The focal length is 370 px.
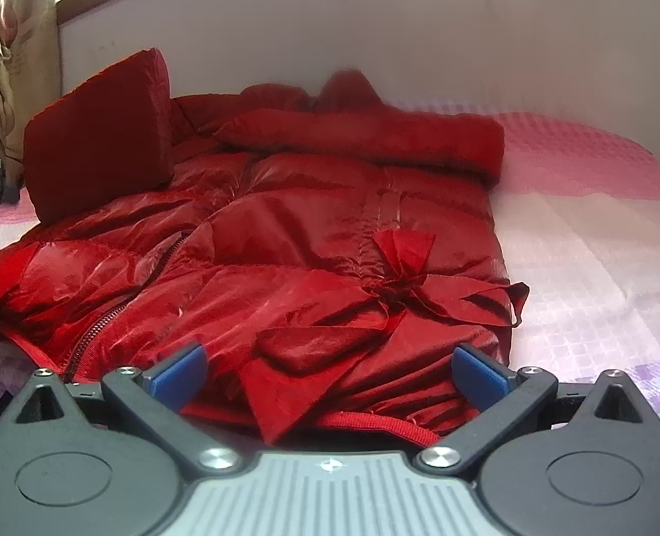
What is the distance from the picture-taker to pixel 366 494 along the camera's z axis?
47 mm

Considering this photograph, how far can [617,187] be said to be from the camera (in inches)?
16.25

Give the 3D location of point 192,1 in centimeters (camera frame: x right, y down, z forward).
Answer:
(-29.0, -56.6, 59.8)

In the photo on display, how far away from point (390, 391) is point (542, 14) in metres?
0.795

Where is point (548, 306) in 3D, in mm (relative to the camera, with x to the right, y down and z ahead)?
(164, 30, 243)

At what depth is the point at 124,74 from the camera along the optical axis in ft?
1.019

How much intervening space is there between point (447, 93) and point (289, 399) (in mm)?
723

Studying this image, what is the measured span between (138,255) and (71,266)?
58 mm

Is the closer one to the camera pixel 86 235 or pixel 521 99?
pixel 86 235

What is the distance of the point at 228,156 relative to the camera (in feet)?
1.415

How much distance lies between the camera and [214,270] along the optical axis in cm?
24.1

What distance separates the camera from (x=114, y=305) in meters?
0.210

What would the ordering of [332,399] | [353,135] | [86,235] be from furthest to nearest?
[353,135], [86,235], [332,399]

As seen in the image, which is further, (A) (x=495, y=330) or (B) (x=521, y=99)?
(B) (x=521, y=99)

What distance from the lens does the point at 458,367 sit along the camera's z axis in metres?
0.127

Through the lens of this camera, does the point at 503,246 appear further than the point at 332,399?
Yes

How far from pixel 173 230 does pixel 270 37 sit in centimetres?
56.1

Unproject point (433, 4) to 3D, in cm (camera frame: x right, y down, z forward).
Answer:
(20.5, -51.4, 57.2)

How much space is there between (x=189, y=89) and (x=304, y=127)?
44.2cm

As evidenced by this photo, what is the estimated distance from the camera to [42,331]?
0.186 m

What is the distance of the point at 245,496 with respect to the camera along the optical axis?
0.045 m

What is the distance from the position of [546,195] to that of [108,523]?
0.484 metres

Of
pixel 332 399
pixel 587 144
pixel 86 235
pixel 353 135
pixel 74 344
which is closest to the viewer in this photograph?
pixel 332 399
